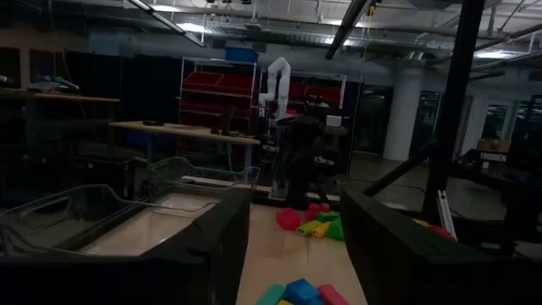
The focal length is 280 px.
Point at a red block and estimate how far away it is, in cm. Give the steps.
Pixel: (289, 219)
Opposite edges: (277, 219), (301, 219)
Size in pixels = 301 − 277 = 24 px
Real size ≈ 5.7 cm
Distance from the camera = focal length × real size ÷ size in pixels = 280 × 5.7 ÷ 24 = 66.5 cm
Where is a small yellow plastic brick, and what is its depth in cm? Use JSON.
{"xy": [318, 232], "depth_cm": 61.3}
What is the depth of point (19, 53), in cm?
398.1
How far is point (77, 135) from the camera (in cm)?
322.4
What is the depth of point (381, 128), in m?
4.40
